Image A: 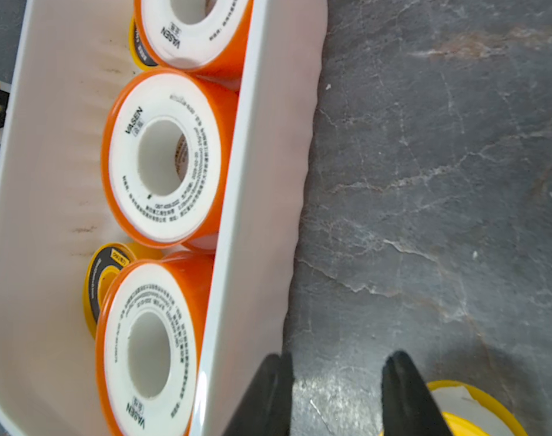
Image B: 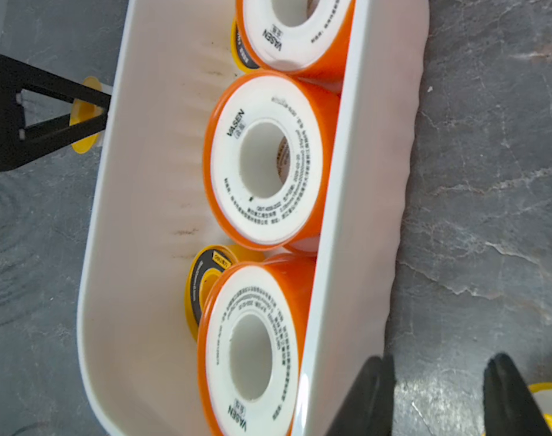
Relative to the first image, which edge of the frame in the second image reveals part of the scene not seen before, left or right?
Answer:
left
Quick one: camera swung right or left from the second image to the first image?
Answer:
right
